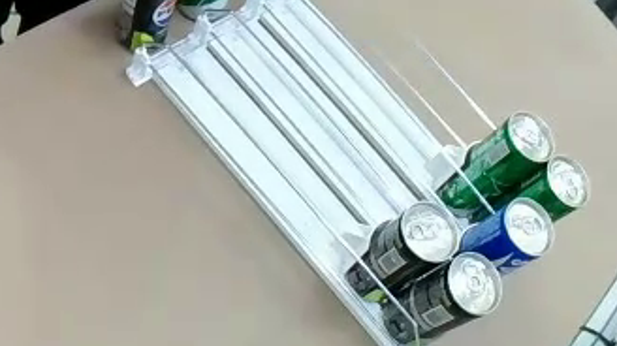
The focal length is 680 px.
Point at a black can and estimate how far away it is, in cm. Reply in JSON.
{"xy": [414, 243], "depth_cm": 51.6}
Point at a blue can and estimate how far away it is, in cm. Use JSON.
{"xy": [510, 237], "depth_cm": 52.8}
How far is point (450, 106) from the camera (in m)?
0.75
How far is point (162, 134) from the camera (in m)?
0.63
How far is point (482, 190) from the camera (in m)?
0.63
